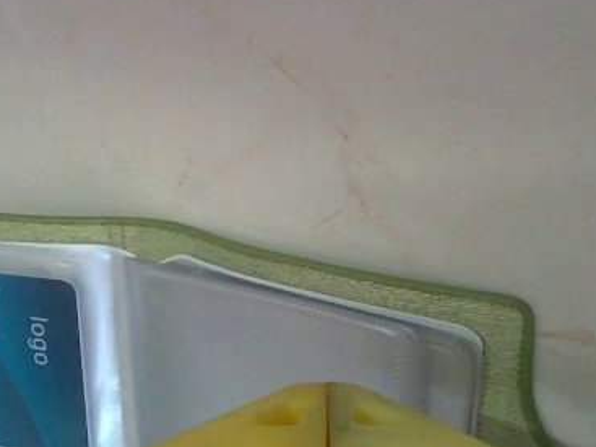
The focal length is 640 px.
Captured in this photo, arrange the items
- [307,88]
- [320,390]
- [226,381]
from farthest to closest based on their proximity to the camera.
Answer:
[226,381] > [307,88] > [320,390]

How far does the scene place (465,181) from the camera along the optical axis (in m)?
0.099

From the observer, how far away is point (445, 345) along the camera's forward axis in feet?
0.355

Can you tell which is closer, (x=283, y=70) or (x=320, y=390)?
(x=320, y=390)

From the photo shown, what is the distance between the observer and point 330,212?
115 millimetres

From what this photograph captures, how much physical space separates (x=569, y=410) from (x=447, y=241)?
0.106ft

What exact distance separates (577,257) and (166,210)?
8.2 centimetres

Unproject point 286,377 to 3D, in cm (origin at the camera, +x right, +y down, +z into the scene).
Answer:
(-0.2, 3.0, 12.6)

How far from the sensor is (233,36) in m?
0.116

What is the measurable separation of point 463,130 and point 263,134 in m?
0.038

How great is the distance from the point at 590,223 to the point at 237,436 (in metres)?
0.057

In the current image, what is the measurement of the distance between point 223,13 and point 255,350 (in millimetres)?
65

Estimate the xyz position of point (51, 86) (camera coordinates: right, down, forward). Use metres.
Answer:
(-0.057, -0.032, 0.147)

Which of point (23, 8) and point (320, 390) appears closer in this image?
point (320, 390)

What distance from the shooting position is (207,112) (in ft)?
0.407

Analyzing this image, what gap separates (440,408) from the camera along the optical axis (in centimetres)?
11.2

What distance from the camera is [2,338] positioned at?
0.149 metres

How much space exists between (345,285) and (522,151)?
4.0cm

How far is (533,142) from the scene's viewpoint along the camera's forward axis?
0.092 metres

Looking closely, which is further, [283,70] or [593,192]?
[283,70]

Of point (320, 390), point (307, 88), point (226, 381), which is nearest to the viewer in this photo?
point (320, 390)

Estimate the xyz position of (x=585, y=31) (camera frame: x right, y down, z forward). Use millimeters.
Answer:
(39, -26, 84)

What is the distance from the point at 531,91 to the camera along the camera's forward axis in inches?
3.55
